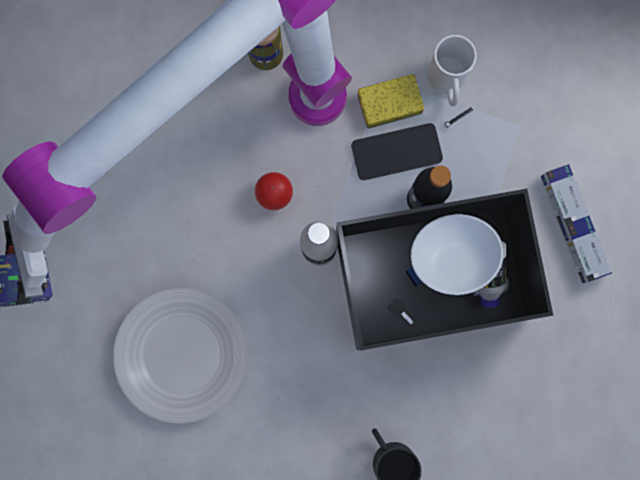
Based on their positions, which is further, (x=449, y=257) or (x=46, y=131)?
(x=46, y=131)

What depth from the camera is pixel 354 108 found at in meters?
1.626

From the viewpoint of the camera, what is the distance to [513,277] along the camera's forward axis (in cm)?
159.0

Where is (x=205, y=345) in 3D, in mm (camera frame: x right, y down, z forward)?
(-194, 179, 1578)

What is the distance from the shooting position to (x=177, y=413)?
5.094 ft

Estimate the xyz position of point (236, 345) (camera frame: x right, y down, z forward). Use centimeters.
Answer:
(-14.1, 17.8, 156.6)

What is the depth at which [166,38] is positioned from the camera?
5.383 ft

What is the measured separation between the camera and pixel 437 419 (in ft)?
5.143

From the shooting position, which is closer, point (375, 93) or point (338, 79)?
point (338, 79)

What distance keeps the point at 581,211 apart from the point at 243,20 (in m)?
0.775

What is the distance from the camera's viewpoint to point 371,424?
1567mm

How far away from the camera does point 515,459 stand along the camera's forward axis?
1.560 meters

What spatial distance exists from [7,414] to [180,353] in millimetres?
309

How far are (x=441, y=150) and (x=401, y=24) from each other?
0.238 m

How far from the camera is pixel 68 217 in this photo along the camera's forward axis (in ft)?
3.704

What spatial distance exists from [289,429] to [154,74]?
0.731 meters

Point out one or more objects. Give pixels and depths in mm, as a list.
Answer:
- bottle (319, 243): 1370 mm
- bowl (457, 254): 1469 mm

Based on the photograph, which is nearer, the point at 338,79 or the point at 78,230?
the point at 338,79
